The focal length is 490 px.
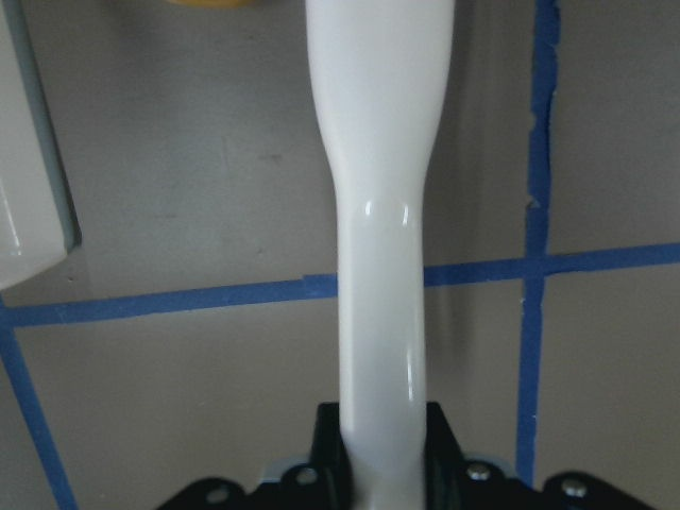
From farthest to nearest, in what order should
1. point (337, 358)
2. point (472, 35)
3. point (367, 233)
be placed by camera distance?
point (337, 358), point (472, 35), point (367, 233)

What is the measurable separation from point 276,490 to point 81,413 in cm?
17.2

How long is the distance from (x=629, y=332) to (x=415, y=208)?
164 mm

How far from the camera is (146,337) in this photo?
0.223 meters

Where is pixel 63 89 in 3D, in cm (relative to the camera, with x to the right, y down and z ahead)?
(-10.8, -6.2, 18.6)

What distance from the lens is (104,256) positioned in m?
0.210

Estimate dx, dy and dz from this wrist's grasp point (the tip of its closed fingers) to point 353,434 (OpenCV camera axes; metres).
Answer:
(-0.009, -0.013, -0.034)

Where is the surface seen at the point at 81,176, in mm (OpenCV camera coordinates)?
(-107, -30, 198)

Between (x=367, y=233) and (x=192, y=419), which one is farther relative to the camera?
(x=192, y=419)

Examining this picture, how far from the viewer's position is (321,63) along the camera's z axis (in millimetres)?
127

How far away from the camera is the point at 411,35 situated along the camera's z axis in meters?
0.120

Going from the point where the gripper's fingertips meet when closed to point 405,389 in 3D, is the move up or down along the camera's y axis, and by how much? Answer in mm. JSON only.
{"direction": "up", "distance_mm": 25}

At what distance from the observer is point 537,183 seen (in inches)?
8.08

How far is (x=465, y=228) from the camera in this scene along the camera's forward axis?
21.2cm

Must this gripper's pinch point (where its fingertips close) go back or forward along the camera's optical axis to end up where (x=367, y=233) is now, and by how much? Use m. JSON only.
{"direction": "back", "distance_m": 0.035}

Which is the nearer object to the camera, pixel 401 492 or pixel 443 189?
pixel 401 492

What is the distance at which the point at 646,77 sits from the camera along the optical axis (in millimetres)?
193

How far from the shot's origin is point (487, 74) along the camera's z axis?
190mm

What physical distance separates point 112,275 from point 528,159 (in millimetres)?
183

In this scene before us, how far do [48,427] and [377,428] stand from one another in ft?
0.641

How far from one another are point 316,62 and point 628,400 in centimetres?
22.5

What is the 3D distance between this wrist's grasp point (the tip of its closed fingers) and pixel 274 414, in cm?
9.4

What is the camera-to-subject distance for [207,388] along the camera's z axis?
0.765 feet

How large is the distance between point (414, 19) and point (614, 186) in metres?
0.134

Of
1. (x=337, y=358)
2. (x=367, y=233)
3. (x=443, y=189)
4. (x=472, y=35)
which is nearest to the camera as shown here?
(x=367, y=233)

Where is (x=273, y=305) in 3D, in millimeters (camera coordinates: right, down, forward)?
(-33, 24, 220)

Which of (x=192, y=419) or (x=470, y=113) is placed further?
(x=192, y=419)
